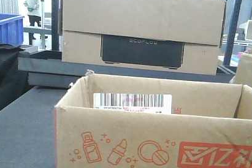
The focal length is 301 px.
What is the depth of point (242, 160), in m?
0.241
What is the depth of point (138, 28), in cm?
88.6
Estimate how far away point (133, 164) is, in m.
0.239
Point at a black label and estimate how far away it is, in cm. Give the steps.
Pixel: (142, 51)
Edges: (101, 47), (182, 55)
Size in pixels = √((182 − 101)² + (55 − 47)²) = 81 px
Real size ≈ 24.4 cm
Depth = focal length × real size / size in pixels = 301 × 24.4 / 81 = 90.7 cm
